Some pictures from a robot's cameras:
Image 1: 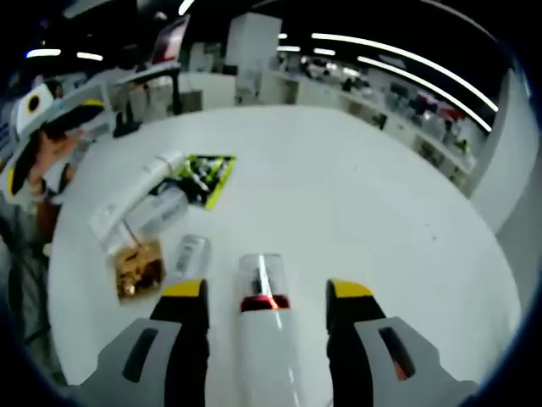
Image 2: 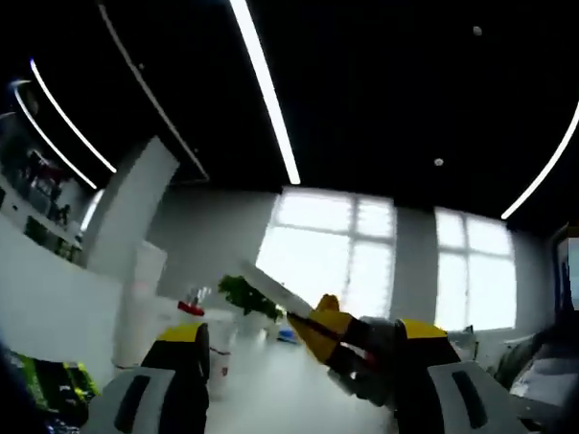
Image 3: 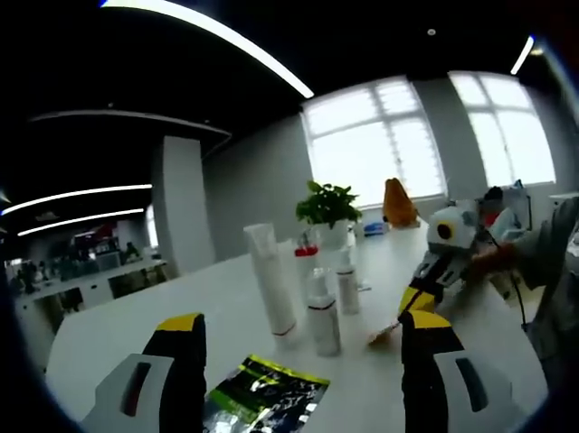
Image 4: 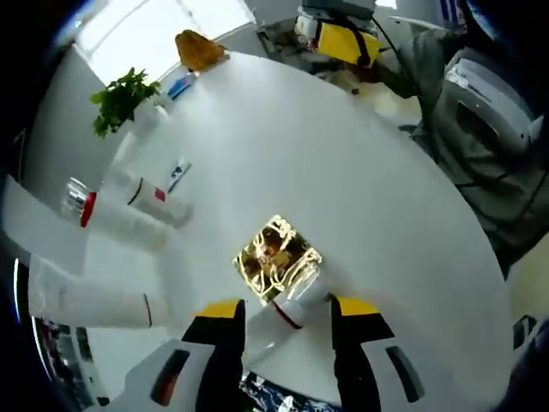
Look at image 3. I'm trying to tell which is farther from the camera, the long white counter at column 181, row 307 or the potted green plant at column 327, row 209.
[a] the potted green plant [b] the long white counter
[a] the potted green plant
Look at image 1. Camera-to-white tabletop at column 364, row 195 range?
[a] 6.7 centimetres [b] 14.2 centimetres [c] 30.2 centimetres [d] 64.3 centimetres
[c] 30.2 centimetres
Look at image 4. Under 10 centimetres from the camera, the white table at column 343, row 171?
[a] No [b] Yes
[a] No
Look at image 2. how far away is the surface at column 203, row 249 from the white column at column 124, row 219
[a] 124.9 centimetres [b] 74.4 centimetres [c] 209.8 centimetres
[a] 124.9 centimetres
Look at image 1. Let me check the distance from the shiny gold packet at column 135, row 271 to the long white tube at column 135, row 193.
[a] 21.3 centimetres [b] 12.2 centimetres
[b] 12.2 centimetres
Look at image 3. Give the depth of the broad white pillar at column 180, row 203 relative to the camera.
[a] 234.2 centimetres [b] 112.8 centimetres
[a] 234.2 centimetres
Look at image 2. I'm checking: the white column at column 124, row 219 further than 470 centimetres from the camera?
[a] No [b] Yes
[a] No
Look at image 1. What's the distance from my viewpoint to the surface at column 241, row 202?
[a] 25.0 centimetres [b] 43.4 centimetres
[a] 25.0 centimetres
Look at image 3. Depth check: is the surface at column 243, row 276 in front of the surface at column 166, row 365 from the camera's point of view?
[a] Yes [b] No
[b] No
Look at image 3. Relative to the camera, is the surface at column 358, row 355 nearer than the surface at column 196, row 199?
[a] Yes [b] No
[a] Yes
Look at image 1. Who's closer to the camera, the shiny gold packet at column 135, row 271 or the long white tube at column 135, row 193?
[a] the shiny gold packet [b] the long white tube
[a] the shiny gold packet
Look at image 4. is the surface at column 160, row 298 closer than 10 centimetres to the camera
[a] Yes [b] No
[b] No
